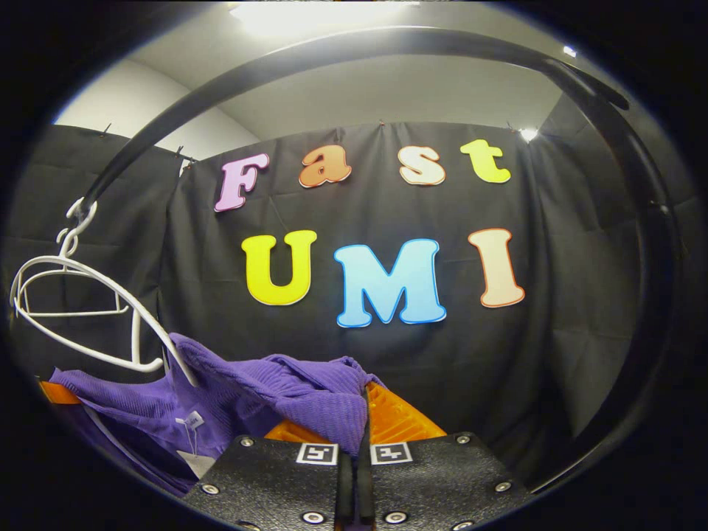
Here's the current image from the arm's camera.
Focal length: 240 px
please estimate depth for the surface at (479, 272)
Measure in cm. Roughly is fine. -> Roughly 73 cm.
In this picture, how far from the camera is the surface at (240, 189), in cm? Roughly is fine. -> Roughly 99 cm.
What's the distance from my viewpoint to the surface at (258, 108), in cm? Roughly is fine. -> I'd say 201 cm.
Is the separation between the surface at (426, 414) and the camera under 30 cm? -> No.
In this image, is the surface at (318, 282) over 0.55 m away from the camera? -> Yes.
